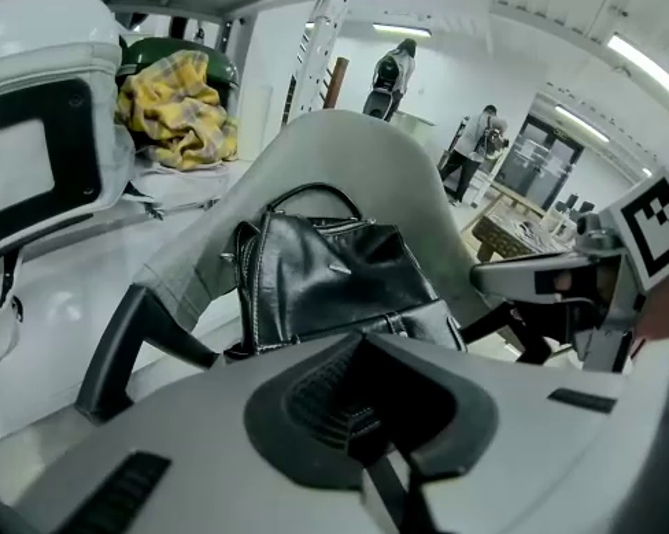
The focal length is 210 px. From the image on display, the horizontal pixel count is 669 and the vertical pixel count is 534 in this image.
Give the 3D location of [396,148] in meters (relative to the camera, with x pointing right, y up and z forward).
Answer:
(0.101, 0.194, 0.293)

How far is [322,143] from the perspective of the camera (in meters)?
0.267

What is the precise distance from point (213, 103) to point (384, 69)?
2.675 metres

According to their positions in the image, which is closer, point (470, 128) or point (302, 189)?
point (302, 189)

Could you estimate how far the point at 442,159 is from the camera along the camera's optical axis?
9.997 feet

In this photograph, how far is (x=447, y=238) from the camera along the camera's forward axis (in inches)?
12.90

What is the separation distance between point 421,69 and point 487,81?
1.268 meters

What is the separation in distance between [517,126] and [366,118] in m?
4.404

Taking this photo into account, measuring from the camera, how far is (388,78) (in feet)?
6.081

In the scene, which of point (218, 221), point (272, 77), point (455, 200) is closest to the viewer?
point (218, 221)

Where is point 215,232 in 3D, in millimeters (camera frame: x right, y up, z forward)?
(-134, 36, 215)

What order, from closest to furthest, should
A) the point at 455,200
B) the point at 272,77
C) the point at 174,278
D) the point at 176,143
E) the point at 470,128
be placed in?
the point at 174,278 < the point at 176,143 < the point at 272,77 < the point at 470,128 < the point at 455,200

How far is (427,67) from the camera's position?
2.517 meters

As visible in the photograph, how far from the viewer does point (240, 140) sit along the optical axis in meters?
0.379

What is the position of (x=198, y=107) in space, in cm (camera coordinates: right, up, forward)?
(-25.8, 27.7, 27.3)

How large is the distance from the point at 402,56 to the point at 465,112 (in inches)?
76.68

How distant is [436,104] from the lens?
2.813 metres

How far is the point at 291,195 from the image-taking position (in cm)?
27.9

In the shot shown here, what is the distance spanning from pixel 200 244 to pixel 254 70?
75.2 cm

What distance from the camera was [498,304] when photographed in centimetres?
29.0

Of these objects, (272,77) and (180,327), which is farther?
(272,77)

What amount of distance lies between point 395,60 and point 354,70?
2.110m
